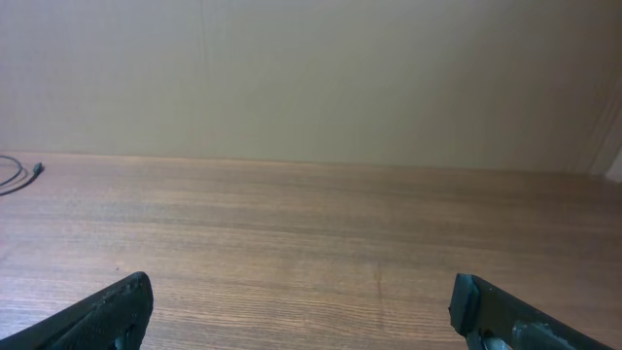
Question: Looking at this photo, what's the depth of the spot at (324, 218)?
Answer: ~462 mm

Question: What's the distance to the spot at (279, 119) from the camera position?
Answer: ~602 mm

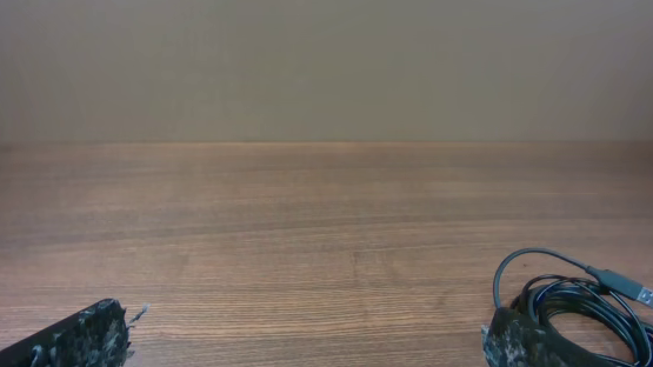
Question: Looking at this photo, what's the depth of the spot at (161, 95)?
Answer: ~571 mm

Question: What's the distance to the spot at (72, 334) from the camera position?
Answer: ~72 mm

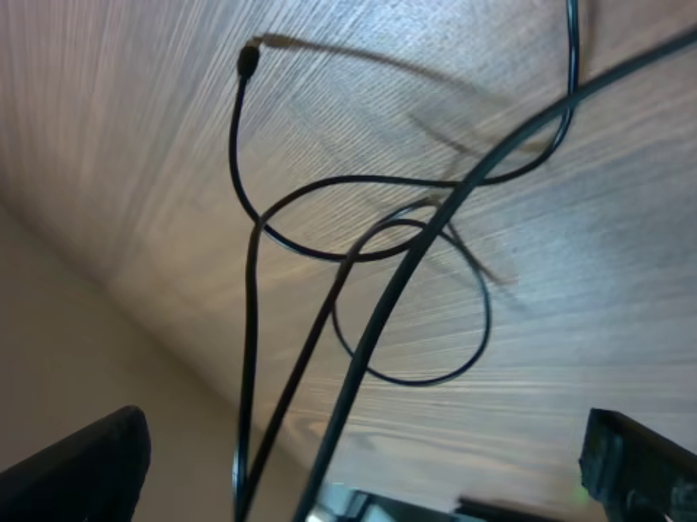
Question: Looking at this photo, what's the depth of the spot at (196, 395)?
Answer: ~796 mm

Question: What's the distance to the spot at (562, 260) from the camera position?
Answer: ~229 mm

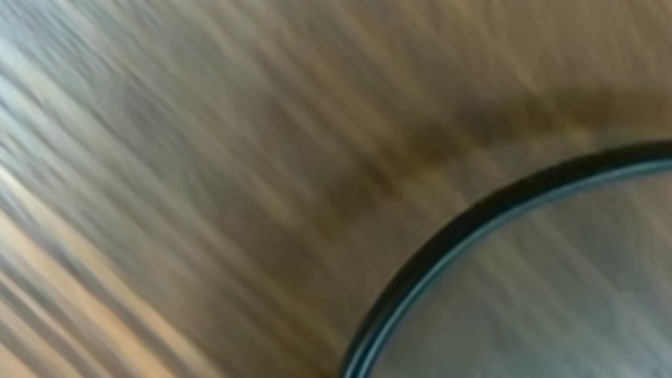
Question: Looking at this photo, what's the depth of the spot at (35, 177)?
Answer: ~85 mm

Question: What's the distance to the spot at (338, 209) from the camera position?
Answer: ~88 mm

